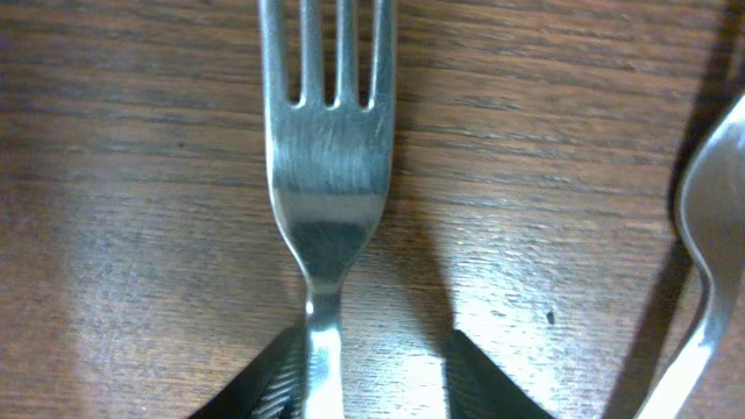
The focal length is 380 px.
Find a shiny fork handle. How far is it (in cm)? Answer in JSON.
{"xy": [321, 400], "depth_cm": 10.0}
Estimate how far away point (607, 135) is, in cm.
8.2
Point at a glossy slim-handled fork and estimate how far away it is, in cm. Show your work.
Location: (330, 140)
Opposite edges: (274, 208), (382, 208)
Size in the image = 382 - 274 = 108 px
True size ≈ 2.3 cm
Distance from the camera = focal length · true size / size in the image = 380 · 2.3 / 108 = 8.1 cm
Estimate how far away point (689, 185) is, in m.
0.09
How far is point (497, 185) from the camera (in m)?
0.09
